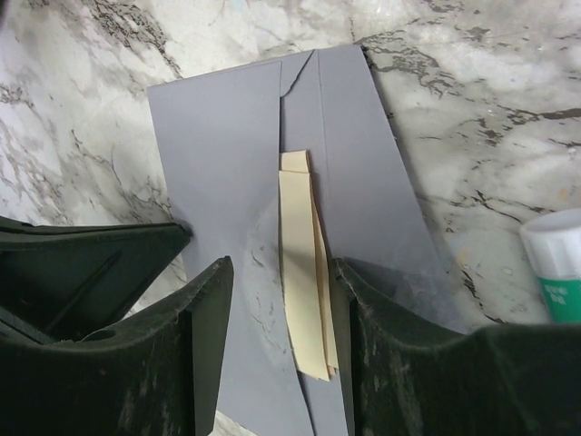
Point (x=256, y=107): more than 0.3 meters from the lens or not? Nope.
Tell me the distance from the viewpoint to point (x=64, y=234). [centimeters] 17.9 centimeters.
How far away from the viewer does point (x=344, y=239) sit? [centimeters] 14.5 centimeters.
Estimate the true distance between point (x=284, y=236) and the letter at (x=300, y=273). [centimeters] 1.8 centimeters.
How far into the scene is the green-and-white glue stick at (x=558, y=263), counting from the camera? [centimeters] 8.8 centimeters.
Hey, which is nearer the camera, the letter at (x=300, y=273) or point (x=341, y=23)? Point (x=341, y=23).
